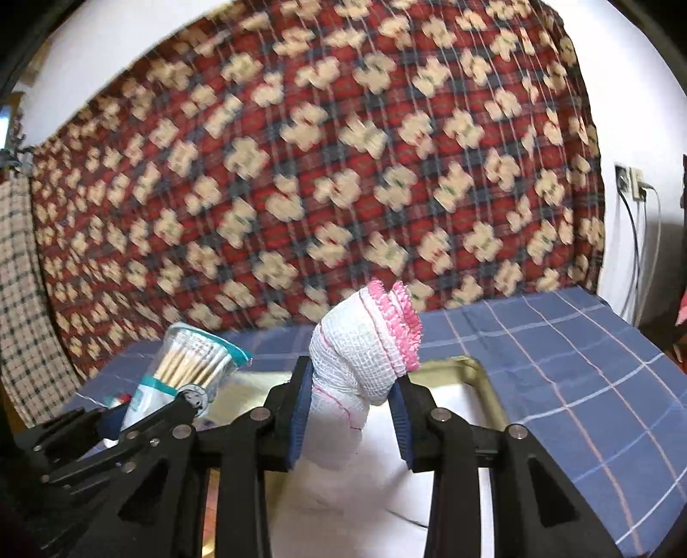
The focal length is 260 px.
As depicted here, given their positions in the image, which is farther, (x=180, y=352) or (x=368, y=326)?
(x=180, y=352)

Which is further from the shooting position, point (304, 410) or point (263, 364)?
point (263, 364)

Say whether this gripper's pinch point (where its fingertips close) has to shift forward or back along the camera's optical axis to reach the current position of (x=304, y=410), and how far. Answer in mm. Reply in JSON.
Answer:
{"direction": "back", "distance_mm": 37}

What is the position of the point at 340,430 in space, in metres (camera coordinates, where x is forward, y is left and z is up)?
(0.104, 0.003, -0.058)

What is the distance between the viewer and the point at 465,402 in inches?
9.78

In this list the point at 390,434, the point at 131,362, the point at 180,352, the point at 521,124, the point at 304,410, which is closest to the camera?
the point at 304,410

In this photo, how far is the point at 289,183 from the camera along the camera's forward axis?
0.394m

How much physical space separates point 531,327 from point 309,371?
1.360ft

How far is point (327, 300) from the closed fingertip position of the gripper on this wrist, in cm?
36.5

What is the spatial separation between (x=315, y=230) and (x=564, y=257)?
52.7 cm

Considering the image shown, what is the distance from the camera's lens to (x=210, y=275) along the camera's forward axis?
46.1 cm

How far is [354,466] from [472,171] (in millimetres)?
466

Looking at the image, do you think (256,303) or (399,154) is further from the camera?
(256,303)

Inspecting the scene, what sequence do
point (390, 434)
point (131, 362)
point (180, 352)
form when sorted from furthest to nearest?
point (131, 362)
point (390, 434)
point (180, 352)

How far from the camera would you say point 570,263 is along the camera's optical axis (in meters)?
0.428

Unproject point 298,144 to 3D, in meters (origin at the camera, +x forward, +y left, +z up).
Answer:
(0.366, 0.077, 0.242)

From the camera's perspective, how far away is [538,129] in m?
0.332

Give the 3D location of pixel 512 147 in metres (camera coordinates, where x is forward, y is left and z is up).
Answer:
(0.349, -0.298, 0.267)

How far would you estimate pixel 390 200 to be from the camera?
1.354 ft

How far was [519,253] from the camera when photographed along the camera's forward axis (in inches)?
17.02

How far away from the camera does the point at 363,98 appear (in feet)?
1.102

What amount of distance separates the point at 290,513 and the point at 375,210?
424 millimetres

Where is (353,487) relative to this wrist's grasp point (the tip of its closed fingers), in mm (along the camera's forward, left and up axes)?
(56, -4, -130)

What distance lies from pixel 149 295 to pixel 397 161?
58.7cm

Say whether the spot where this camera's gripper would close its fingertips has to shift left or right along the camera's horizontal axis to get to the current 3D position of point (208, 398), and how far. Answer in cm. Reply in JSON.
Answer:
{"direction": "left", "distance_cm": 8.7}

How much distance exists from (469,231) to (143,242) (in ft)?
2.138

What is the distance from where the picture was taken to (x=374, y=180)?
39.8cm
